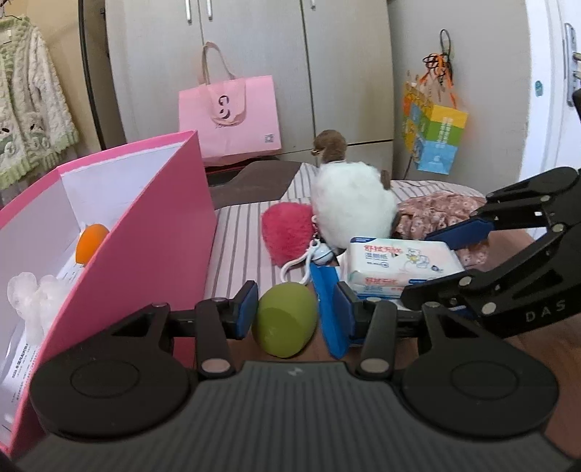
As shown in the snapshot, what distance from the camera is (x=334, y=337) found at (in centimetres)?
14.9

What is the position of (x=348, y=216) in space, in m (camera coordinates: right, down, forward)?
(0.040, -0.006, 0.196)

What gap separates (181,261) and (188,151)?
0.097 metres

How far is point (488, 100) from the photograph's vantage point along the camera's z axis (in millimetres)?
474

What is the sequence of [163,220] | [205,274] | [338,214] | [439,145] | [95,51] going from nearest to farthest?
[163,220], [338,214], [205,274], [439,145], [95,51]

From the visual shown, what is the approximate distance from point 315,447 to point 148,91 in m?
1.008

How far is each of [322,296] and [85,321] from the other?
5.70 inches

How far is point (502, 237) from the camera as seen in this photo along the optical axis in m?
0.235

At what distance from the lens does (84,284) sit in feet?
0.227

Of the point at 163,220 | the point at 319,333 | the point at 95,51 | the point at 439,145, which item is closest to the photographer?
the point at 163,220

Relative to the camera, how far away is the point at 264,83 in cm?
76.0

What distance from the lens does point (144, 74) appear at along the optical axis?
721 mm

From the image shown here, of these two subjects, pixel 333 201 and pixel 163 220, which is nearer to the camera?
pixel 163 220

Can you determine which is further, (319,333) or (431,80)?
(431,80)

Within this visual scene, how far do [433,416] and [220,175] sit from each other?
82.4cm

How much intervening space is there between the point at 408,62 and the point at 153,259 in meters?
1.034

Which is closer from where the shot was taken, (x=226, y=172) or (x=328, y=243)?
(x=328, y=243)

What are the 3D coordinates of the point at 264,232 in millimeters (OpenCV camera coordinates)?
(-25, 7, 231)

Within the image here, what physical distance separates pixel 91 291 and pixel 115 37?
102.5 centimetres

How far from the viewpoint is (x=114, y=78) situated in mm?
695

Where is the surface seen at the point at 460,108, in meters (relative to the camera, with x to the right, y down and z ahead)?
(0.460, -0.320, 0.592)

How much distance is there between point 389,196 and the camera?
0.664 feet

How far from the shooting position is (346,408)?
0.044 meters
